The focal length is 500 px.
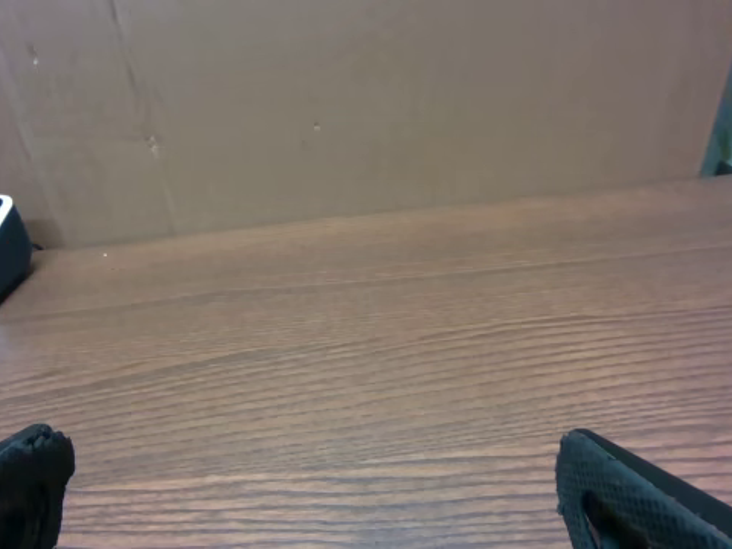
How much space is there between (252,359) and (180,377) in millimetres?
57

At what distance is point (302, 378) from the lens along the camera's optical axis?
364 millimetres

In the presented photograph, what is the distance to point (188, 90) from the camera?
53.3 cm

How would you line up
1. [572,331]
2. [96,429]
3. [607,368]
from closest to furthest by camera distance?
[96,429], [607,368], [572,331]

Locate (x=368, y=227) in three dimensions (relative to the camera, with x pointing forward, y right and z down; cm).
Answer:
(59.2, 0.1, -5.5)

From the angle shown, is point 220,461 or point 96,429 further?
point 96,429

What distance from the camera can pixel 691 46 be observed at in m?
0.580

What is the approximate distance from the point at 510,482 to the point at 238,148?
0.455m

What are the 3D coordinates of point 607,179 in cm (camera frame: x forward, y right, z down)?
(64.5, 30.1, -11.9)

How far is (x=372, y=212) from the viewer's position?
24.80 inches

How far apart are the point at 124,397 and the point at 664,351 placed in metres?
0.395

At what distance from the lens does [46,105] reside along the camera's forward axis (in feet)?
1.714

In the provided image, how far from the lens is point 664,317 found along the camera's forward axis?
40.6cm

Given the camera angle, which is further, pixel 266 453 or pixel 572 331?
pixel 572 331

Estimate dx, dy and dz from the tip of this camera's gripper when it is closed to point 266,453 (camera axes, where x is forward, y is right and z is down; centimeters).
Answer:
(21.2, -5.4, 7.8)

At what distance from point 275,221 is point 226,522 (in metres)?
0.412

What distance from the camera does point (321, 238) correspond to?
0.575 metres

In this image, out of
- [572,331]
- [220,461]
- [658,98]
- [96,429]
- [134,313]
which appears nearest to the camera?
[220,461]

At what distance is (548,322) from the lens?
0.408 meters

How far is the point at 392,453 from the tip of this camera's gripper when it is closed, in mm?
222

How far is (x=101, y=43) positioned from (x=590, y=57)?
53.6 cm

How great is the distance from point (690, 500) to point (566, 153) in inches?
24.14

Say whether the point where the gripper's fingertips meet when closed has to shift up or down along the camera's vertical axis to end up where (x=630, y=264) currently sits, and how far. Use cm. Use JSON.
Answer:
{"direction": "up", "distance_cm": 4.4}

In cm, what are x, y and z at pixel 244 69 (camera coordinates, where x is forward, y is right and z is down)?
(53.0, -13.3, -22.5)

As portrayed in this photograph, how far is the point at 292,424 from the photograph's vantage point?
326mm

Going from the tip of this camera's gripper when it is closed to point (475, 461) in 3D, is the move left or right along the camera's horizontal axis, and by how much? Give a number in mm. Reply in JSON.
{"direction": "right", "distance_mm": 72}
